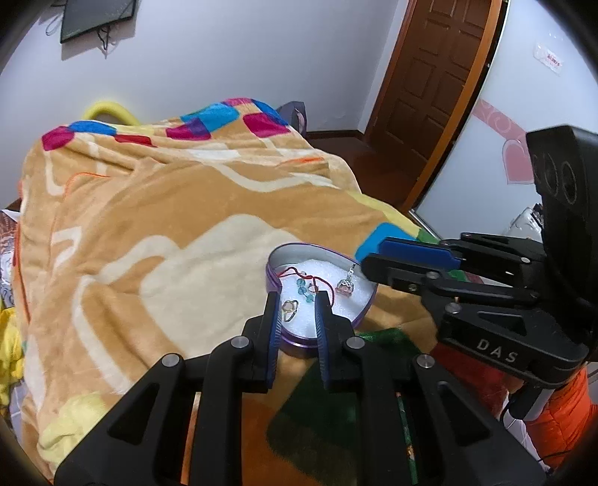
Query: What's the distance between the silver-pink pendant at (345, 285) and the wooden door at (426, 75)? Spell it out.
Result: one thousand eight hundred sixty-nine millimetres
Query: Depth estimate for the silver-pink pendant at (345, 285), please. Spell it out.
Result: one hundred ninety-three millimetres
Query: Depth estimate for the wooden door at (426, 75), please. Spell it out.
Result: one thousand one hundred ninety-four millimetres
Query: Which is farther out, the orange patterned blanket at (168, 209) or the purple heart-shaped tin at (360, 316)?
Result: the orange patterned blanket
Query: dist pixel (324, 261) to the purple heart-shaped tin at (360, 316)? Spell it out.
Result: sixty-three millimetres
